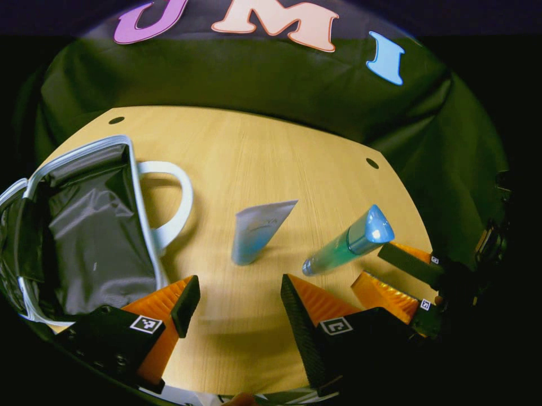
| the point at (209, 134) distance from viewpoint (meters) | 0.38 |
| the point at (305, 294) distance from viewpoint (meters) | 0.11 |
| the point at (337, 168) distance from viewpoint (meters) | 0.43 |
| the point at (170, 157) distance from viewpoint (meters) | 0.31 |
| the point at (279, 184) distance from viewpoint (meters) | 0.33 |
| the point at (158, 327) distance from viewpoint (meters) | 0.05 |
